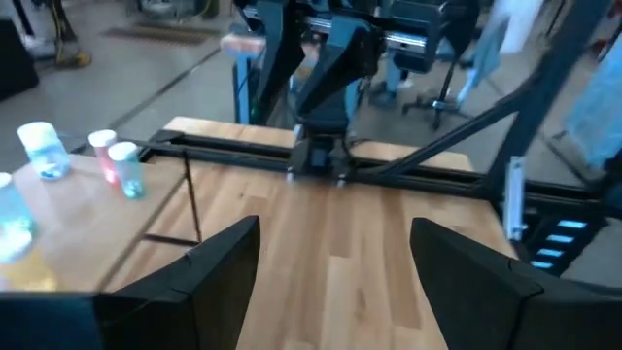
Q1. How far are you from the pink bottle @ column 102, row 139? Measure from the fingertips.
A1. 13.7 inches

